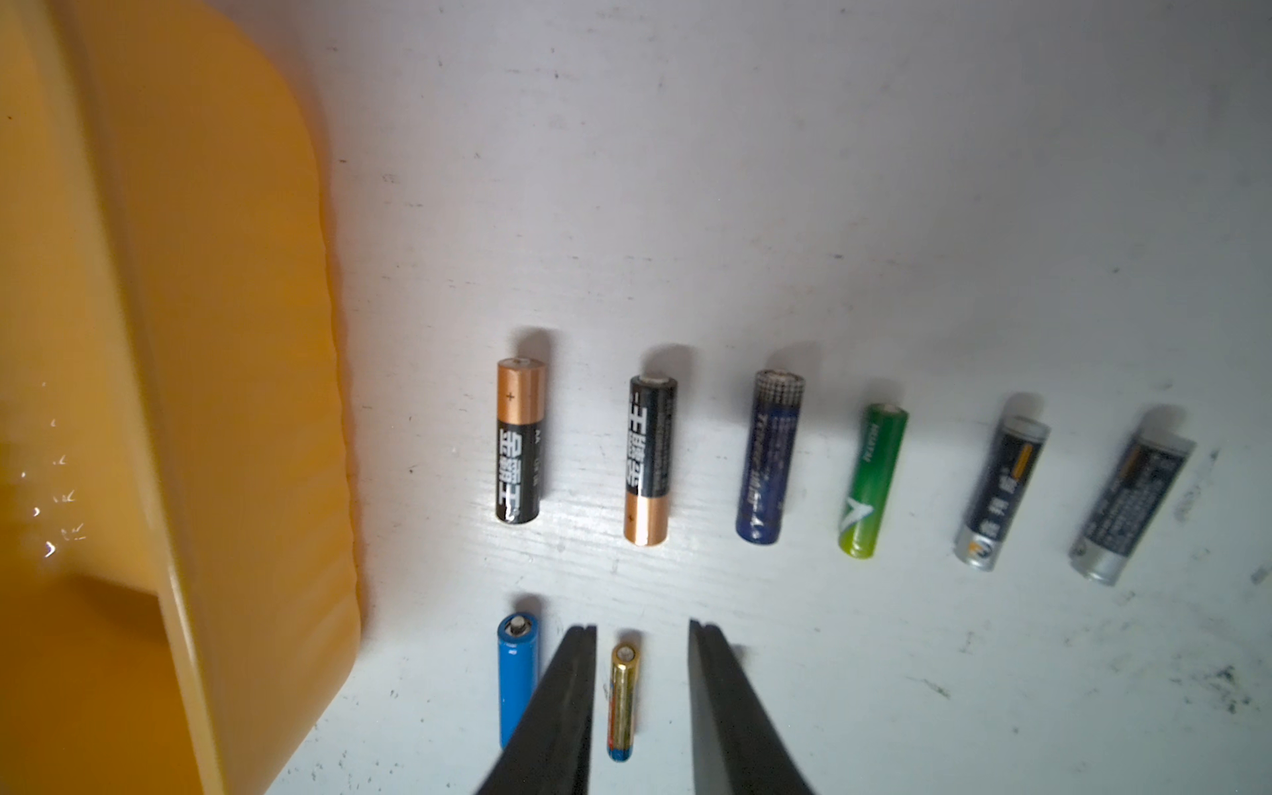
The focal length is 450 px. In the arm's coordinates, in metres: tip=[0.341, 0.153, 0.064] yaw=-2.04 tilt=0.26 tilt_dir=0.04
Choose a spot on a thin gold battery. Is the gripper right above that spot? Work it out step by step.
Thin gold battery: pixel (624, 695)
Going straight down, the gripper lands at: (655, 540)
Error right in the image ≈ -0.010 m
Error up in the image ≈ -0.059 m
Image right, in the arm's axes = (cos(yaw), sin(yaw)) = (cos(-2.04), sin(-2.04)) = (-0.452, -0.892)
Image up, in the arm's axes = (-sin(yaw), cos(yaw)) = (0.892, -0.452)
Move = error right × image right + error up × image up = -0.010 × (-0.452, -0.892) + (-0.059) × (0.892, -0.452) = (-0.048, 0.036) m
Goal = tip + move = (0.341, 0.153) + (-0.048, 0.036) = (0.293, 0.189) m
Length of the move = √((-0.048)² + 0.036²) = 0.060 m
Lined up (within 0.02 m)? 0.060 ≥ 0.02, so no
